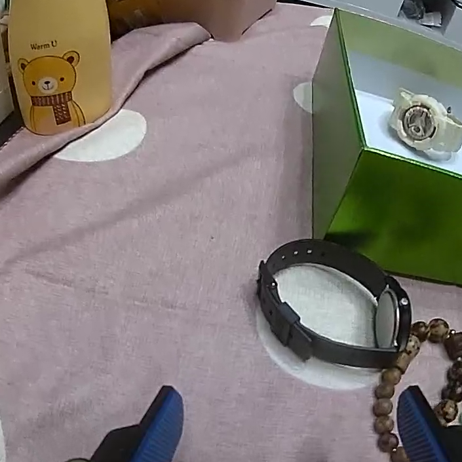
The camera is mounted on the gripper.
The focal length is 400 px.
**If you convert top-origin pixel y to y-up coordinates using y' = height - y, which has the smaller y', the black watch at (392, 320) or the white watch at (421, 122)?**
the black watch

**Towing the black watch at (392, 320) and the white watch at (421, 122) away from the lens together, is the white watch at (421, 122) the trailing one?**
no

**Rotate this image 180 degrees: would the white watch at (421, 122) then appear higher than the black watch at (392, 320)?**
no

